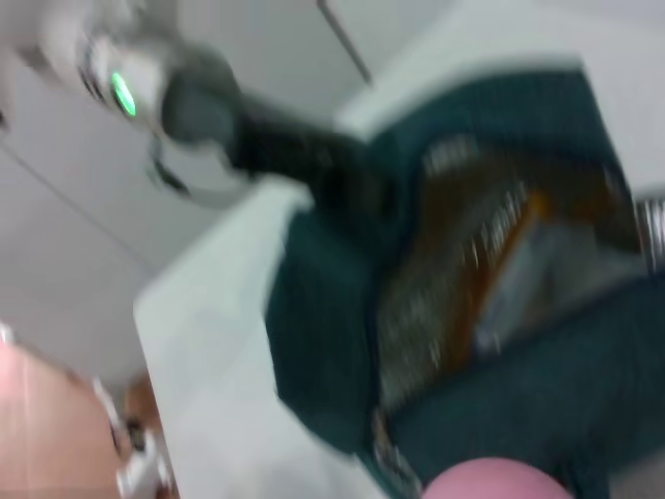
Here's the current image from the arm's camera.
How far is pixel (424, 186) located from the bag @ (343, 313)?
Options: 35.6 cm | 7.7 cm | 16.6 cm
7.7 cm
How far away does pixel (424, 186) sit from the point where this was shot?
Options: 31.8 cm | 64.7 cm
31.8 cm
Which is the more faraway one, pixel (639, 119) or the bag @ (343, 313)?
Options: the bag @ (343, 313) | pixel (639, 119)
pixel (639, 119)
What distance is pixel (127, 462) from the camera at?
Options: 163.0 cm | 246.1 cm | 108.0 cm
163.0 cm
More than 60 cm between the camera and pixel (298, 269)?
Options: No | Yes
No
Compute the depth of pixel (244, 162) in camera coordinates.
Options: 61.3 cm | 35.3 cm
35.3 cm
